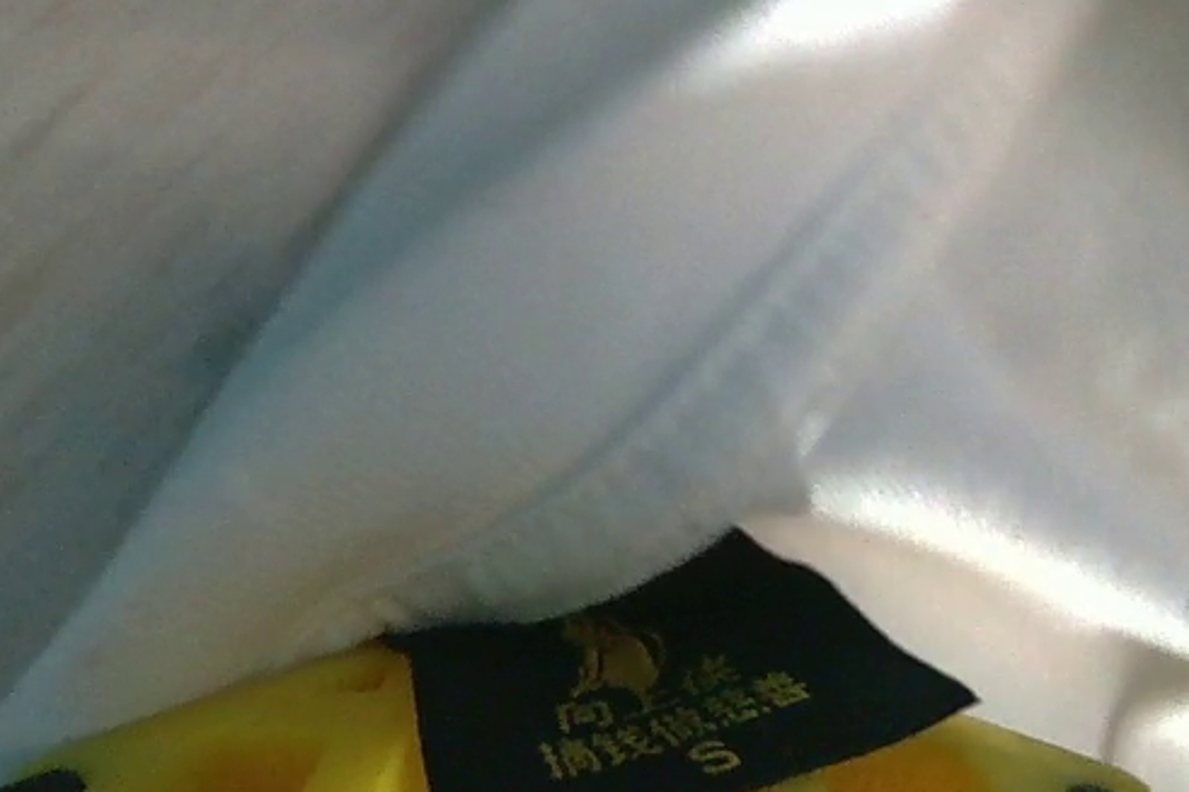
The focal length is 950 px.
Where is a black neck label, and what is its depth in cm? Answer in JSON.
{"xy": [734, 676], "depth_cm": 7.8}
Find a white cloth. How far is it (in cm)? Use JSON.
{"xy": [880, 224], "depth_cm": 12.7}
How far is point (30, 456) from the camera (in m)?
0.09
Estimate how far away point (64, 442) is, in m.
0.09
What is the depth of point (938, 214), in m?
0.13
